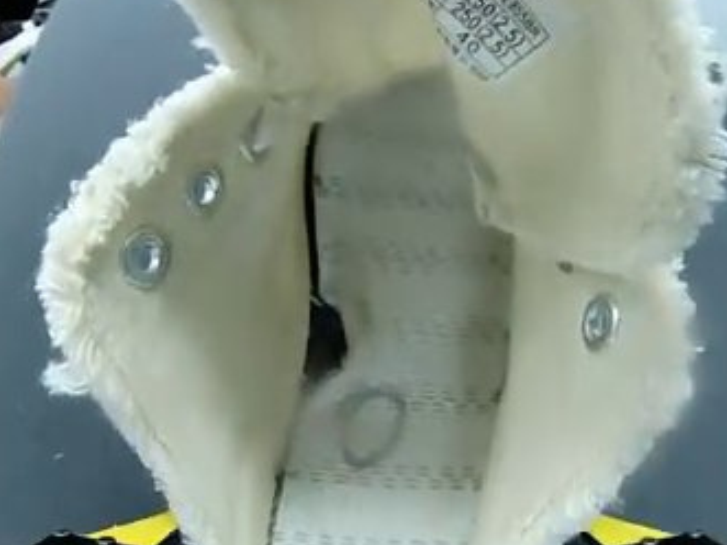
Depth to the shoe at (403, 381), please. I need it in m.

0.14 meters

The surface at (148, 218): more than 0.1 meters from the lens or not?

nope

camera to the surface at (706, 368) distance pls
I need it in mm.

154 millimeters

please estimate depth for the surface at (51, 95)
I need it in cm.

20 centimeters

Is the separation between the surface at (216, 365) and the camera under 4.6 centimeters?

nope

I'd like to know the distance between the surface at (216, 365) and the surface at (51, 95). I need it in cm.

21 centimeters

